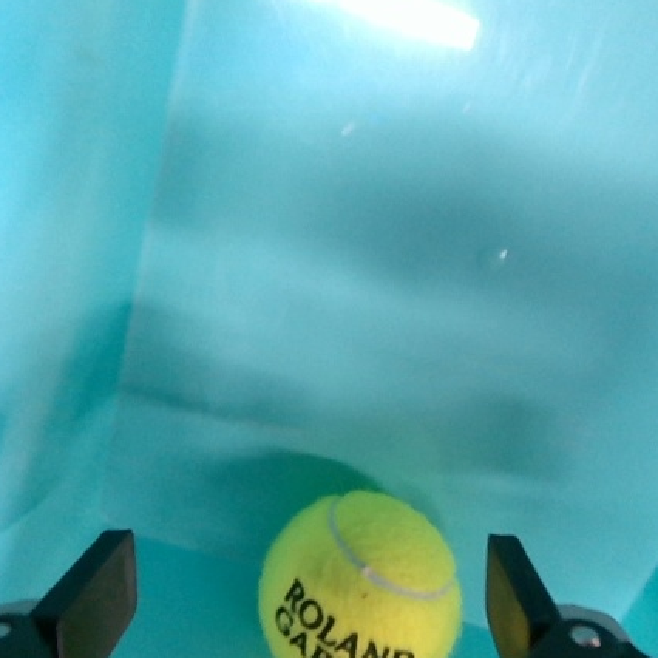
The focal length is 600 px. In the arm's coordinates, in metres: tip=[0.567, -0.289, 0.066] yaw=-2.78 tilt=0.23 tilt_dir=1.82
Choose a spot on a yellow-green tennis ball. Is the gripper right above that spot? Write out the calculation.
Yellow-green tennis ball: pixel (360, 598)
Where the gripper would land: (330, 428)
Gap right in the image: about 0.012 m
Gap up in the image: about -0.025 m
Image right, in the arm's axes = (cos(yaw), sin(yaw)) = (cos(-2.78), sin(-2.78)) = (-0.935, -0.354)
Image up, in the arm's axes = (-sin(yaw), cos(yaw)) = (0.354, -0.935)
Move = gap right * image right + gap up * image up = 0.012 * (-0.935, -0.354) + (-0.025) * (0.354, -0.935) = (-0.020, 0.019) m
New position = tip + move = (0.567, -0.289) + (-0.020, 0.019) = (0.547, -0.270) m
Length of the move = sqrt((-0.020)^2 + 0.019^2) = 0.028 m
Lined up (within 0.02 m)? 0.028 >= 0.02, so no
